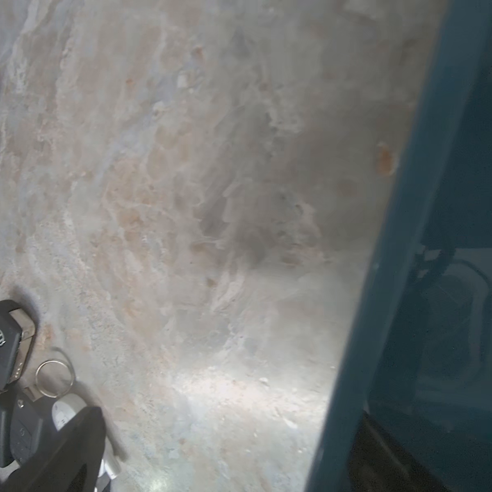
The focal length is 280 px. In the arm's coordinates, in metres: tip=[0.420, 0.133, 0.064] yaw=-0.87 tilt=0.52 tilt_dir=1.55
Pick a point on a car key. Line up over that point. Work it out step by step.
Car key: at (8, 333)
Going straight down, the gripper lands at: (258, 356)
Error right in the image ~ -0.173 m
Error up in the image ~ -0.013 m (measured in the arm's xy plane; from this camera angle, the point appears above the landing spot)
Image right, in the arm's axes = (cos(yaw), sin(yaw)) = (cos(-0.87), sin(-0.87)) = (0.645, -0.764)
Image up, in the arm's axes = (-sin(yaw), cos(yaw)) = (0.764, 0.645)
Move = error right * image right + error up * image up = -0.173 * (0.645, -0.764) + (-0.013) * (0.764, 0.645) = (-0.122, 0.124) m
New position = tip + move = (0.420, 0.133) + (-0.122, 0.124) = (0.298, 0.257) m
Distance to move = sqrt((-0.122)**2 + 0.124**2) = 0.174 m
Already lined up (within 0.02 m)? 0.174 >= 0.02, so no
